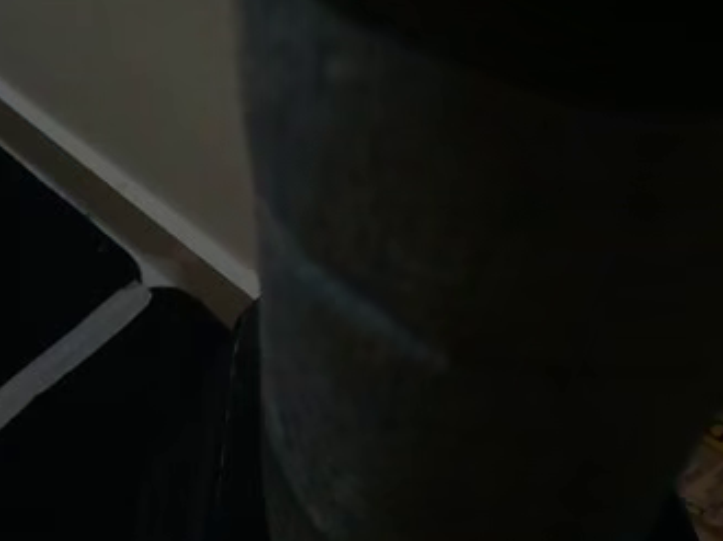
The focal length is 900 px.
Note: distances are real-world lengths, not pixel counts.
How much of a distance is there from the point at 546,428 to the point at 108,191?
803 millimetres

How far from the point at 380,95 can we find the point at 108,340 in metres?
0.783

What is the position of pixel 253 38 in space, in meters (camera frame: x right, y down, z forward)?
(-0.008, -0.017, 0.063)

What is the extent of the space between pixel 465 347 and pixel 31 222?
859 mm

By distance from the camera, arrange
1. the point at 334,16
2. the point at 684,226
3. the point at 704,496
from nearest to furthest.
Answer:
the point at 684,226 → the point at 334,16 → the point at 704,496

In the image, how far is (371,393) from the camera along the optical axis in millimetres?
66

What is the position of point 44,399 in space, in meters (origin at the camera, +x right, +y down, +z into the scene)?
(-0.275, 0.112, 0.775)

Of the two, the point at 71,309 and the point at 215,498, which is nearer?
the point at 215,498

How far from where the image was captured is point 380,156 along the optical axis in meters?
0.061

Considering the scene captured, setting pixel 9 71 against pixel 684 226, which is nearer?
pixel 684 226

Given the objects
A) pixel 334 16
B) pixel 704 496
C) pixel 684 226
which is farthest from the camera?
pixel 704 496

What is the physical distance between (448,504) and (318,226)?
0.074 feet

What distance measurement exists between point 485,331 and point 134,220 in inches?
31.25

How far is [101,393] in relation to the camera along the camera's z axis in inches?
30.81

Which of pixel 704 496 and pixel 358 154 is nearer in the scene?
pixel 358 154

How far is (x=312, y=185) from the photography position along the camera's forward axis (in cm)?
6.3

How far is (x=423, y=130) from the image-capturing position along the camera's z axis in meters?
0.065

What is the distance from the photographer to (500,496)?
2.61 inches

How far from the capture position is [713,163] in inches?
2.27

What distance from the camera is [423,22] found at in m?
0.081

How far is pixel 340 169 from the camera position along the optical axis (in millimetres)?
62

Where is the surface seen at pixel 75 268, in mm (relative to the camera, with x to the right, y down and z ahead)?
(-270, -2, 839)
